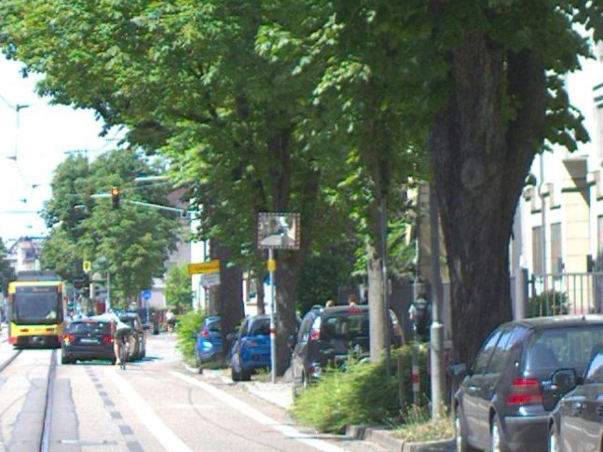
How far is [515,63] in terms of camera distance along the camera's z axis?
35.3 meters

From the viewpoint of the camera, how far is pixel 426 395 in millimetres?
41749

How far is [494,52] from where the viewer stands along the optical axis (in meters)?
35.2

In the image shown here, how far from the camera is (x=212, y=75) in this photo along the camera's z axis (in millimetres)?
68312

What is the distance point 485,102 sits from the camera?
3543 cm

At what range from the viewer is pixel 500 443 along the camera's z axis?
3116cm
